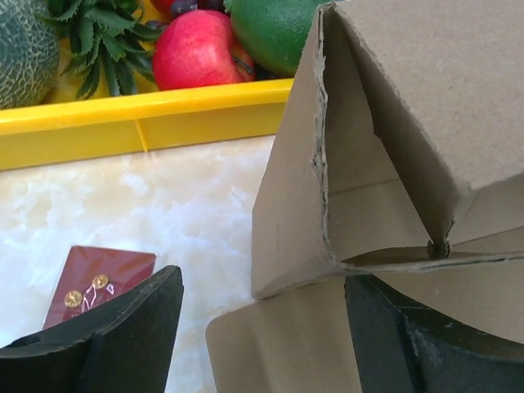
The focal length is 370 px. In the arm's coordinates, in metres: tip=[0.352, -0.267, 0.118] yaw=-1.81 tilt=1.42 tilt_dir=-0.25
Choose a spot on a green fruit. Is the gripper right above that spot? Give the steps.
Green fruit: at (278, 28)
Going straight down, the gripper lands at: (249, 336)
Offset right in the image ≈ 0.010 m
Offset up in the image ≈ 0.167 m
Image right, in the arm's axes = (cos(yaw), sin(yaw)) = (cos(-1.81), sin(-1.81)) = (-0.237, -0.972)
Image up, in the arm's axes = (-sin(yaw), cos(yaw)) = (0.972, -0.237)
Move = offset right × image right + offset up × image up = 0.010 × (-0.237, -0.972) + 0.167 × (0.972, -0.237) = (0.160, -0.049) m
Target = tip + move = (0.352, -0.267) + (0.160, -0.049) = (0.512, -0.316) m
Distance to move = √(0.160² + (-0.049)²) = 0.167 m
Lined up (within 0.02 m)? 0.167 ≥ 0.02, so no
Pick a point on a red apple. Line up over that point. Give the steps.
Red apple: at (193, 52)
Going straight down, the gripper lands at: (249, 336)
Offset right in the image ≈ -0.046 m
Offset up in the image ≈ 0.172 m
Image right, in the arm's axes = (cos(yaw), sin(yaw)) = (cos(-1.81), sin(-1.81)) = (-0.237, -0.972)
Image up, in the arm's axes = (-sin(yaw), cos(yaw)) = (0.972, -0.237)
Move = offset right × image right + offset up × image up = -0.046 × (-0.237, -0.972) + 0.172 × (0.972, -0.237) = (0.178, 0.004) m
Target = tip + move = (0.352, -0.267) + (0.178, 0.004) = (0.530, -0.263) m
Distance to move = √(0.178² + 0.004²) = 0.178 m
Lined up before moving (within 0.02 m)? 0.178 ≥ 0.02, so no
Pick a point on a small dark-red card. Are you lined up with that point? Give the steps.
Small dark-red card: at (100, 282)
Going straight down, the gripper lands at: (249, 336)
Offset right in the image ≈ -0.100 m
Offset up in the image ≈ 0.031 m
Image right, in the arm's axes = (cos(yaw), sin(yaw)) = (cos(-1.81), sin(-1.81)) = (-0.237, -0.972)
Image up, in the arm's axes = (-sin(yaw), cos(yaw)) = (0.972, -0.237)
Move = offset right × image right + offset up × image up = -0.100 × (-0.237, -0.972) + 0.031 × (0.972, -0.237) = (0.054, 0.090) m
Target = tip + move = (0.352, -0.267) + (0.054, 0.090) = (0.406, -0.177) m
Distance to move = √(0.054² + 0.090²) = 0.105 m
Lined up (within 0.02 m)? 0.105 ≥ 0.02, so no
